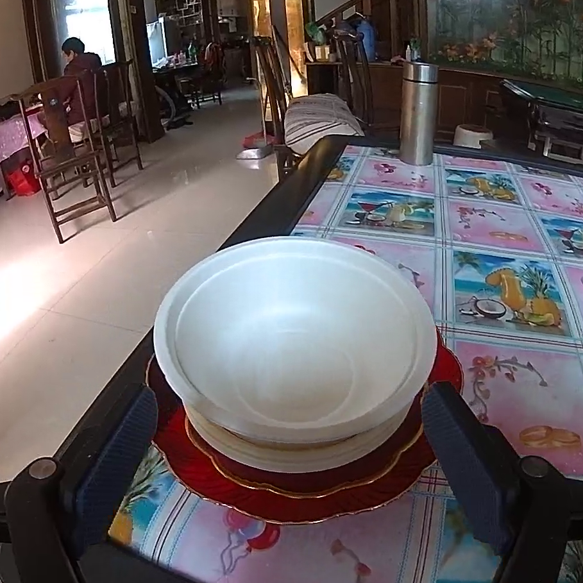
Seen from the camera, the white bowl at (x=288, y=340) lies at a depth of twenty-seven centimetres.
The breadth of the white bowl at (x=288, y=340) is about fifteen centimetres.
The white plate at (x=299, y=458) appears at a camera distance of eighteen centimetres.
